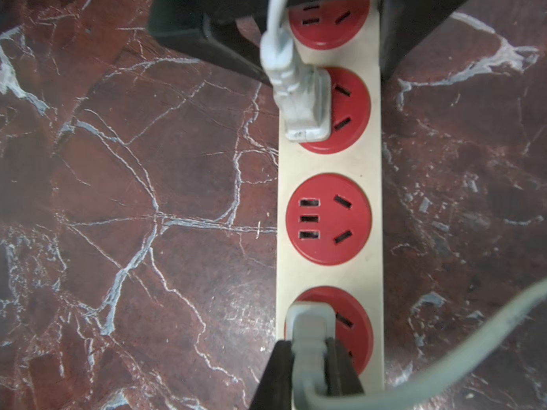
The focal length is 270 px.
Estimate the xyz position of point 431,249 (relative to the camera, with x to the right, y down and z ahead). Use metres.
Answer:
(0.079, 0.021, 0.123)

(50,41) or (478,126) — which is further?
(50,41)

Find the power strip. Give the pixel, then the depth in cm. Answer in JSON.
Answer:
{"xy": [331, 163], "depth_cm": 11.2}

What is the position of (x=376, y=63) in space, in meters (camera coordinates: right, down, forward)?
(0.044, -0.057, 0.108)

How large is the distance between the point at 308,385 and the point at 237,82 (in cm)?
15.3

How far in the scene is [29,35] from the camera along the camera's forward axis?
0.238 metres

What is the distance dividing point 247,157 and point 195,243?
0.192 feet

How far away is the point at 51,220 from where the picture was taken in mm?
214

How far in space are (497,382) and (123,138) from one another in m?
0.250

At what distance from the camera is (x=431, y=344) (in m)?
0.120

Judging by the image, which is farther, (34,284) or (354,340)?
(34,284)

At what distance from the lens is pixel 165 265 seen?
177 millimetres

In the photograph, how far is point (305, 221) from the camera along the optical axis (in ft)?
0.371

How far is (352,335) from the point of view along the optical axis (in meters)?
0.101

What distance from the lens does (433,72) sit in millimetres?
128

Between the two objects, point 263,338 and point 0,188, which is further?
point 0,188

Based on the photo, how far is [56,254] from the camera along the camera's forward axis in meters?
0.211

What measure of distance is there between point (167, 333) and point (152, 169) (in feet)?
0.317

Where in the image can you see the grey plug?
(310, 325)
